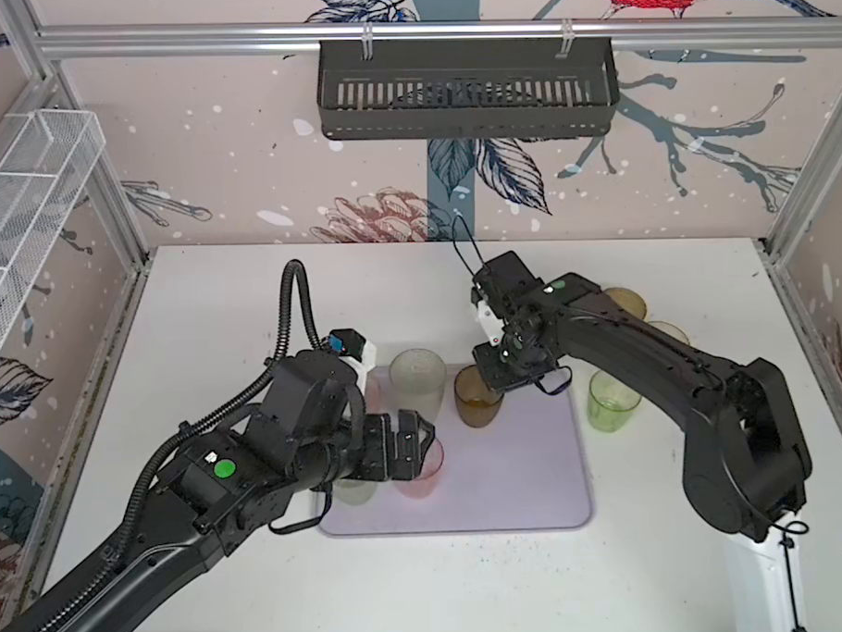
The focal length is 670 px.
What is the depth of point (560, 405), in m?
1.008
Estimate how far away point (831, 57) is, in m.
0.980
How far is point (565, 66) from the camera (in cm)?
93.8
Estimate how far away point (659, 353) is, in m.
0.612
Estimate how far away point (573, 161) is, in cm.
114.2
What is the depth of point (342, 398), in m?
0.560
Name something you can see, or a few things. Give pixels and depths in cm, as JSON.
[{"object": "black hanging wire basket", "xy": [365, 93], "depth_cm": 94.7}, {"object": "aluminium frame top rail", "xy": [48, 30], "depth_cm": 93.7}]
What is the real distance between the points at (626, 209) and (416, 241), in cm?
38.5
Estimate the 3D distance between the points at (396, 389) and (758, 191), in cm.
74.7
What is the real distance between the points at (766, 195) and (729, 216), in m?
0.068
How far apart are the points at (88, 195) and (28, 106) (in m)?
0.227
